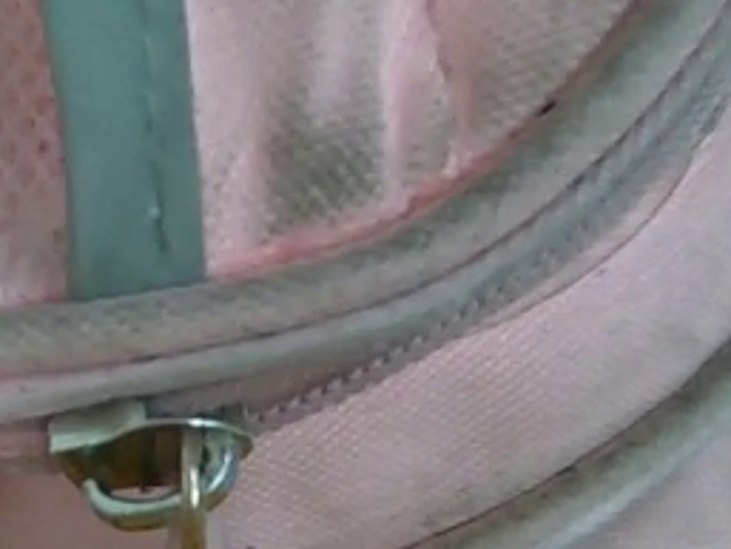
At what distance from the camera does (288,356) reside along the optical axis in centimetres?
9.3

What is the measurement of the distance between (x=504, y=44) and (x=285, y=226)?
0.029m

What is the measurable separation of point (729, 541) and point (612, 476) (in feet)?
0.086

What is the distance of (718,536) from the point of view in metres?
0.140

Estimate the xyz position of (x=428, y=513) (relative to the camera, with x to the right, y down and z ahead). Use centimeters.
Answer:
(0.6, 2.4, 11.8)

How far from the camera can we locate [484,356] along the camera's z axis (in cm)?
11.4

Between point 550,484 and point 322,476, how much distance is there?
2.6 cm

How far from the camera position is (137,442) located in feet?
0.298

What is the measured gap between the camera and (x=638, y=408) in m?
0.125

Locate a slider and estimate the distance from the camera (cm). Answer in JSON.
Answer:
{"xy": [140, 459], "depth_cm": 9.1}

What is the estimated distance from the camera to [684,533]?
13.7 centimetres

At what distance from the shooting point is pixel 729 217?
12.5 cm

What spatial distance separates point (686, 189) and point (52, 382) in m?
0.070

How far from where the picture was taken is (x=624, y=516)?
0.131 metres

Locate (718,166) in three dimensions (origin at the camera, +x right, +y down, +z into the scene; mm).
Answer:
(36, -11, 123)

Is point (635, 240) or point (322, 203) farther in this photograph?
point (635, 240)

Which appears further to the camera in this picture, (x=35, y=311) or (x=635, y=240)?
(x=635, y=240)

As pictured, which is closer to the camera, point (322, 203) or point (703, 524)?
point (322, 203)
